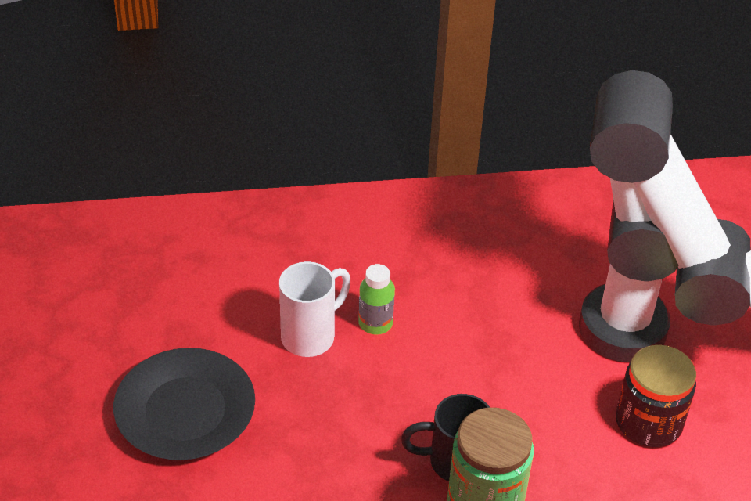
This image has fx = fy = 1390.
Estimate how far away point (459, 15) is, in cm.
275.5
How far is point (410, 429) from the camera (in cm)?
159.8
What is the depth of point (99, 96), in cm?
351.7
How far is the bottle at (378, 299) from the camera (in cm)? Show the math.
Actual size ≈ 4.3 cm
Opposite edges: (359, 299), (393, 300)
Apparent size = √((393 - 359)² + (300 - 299)²) = 34 px
Distance from the camera = focal length × actual size / apparent size = 1390 × 4.3 / 34 = 175.8 cm
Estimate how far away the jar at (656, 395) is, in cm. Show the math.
Actual size ≈ 12.2 cm
Opposite edges: (644, 444), (669, 346)
Apparent size = √((669 - 644)² + (444 - 346)²) = 101 px
Distance from the camera = focal length × actual size / apparent size = 1390 × 12.2 / 101 = 167.9 cm
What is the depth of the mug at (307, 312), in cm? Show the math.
Actual size ≈ 12.0 cm
Opposite edges: (299, 355), (318, 263)
Apparent size = √((318 - 299)² + (355 - 263)²) = 94 px
Distance from the camera = focal length × actual size / apparent size = 1390 × 12.0 / 94 = 177.4 cm
